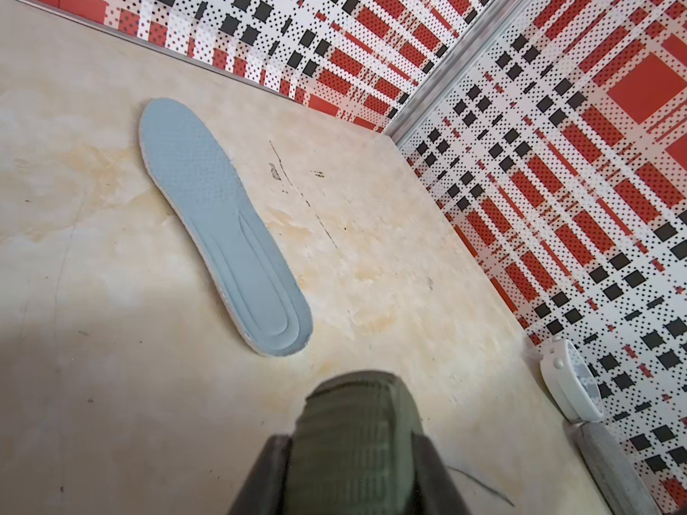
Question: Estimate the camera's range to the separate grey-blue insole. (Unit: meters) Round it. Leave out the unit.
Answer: 0.29

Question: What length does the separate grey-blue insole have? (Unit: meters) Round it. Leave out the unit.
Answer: 0.23

